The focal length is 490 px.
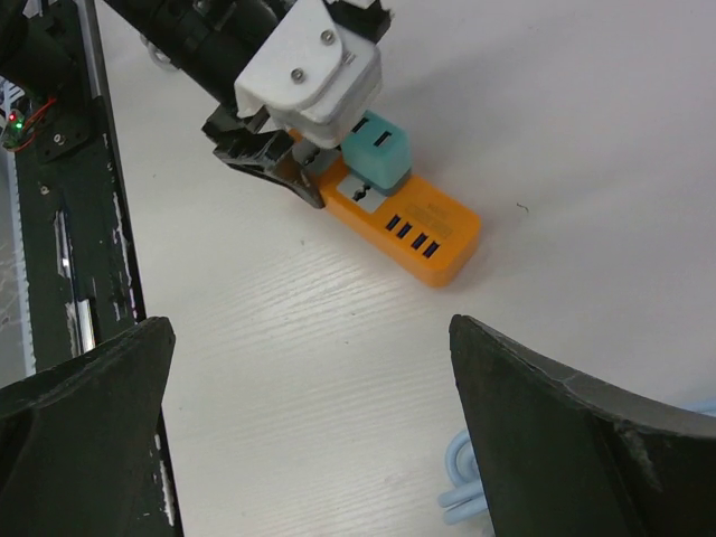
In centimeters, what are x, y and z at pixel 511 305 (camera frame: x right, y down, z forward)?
(9.9, 2.5, 32.5)

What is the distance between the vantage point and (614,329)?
0.307 metres

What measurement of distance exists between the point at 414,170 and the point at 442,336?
12.3 centimetres

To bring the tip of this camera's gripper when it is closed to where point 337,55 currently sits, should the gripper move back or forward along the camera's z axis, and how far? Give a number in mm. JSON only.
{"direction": "forward", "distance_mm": 40}

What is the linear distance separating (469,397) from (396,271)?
21.9 cm

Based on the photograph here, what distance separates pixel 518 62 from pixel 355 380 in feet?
0.850

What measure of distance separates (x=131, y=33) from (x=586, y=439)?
55.6 cm

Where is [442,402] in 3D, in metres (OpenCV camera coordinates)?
(0.054, 0.087, 0.321)

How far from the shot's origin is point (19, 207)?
461mm

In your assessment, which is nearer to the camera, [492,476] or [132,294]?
[492,476]

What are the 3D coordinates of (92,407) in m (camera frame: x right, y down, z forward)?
(-0.053, 0.028, 0.091)

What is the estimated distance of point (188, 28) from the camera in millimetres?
239

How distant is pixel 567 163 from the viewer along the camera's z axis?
0.338 m

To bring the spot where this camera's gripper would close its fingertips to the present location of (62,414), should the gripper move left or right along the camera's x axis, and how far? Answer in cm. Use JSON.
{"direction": "left", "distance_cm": 3.6}

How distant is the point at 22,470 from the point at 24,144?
1.729ft

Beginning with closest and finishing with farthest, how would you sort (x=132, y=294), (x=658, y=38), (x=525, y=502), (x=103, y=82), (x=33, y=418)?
(x=33, y=418) < (x=525, y=502) < (x=658, y=38) < (x=132, y=294) < (x=103, y=82)

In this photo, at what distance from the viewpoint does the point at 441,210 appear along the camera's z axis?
1.038ft

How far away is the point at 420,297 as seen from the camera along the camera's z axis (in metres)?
0.341

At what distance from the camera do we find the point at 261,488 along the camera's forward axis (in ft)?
1.107

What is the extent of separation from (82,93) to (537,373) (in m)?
0.521

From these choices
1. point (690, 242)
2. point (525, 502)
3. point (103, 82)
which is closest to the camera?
point (525, 502)

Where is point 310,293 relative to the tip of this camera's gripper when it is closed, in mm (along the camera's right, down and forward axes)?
(-21, 2, 214)

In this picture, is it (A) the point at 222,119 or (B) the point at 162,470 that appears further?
(B) the point at 162,470

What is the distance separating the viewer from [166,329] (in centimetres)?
14.0

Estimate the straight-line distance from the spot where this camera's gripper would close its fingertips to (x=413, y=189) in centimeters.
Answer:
19.5

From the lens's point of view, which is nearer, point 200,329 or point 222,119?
point 222,119

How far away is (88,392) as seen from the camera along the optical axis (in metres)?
0.090
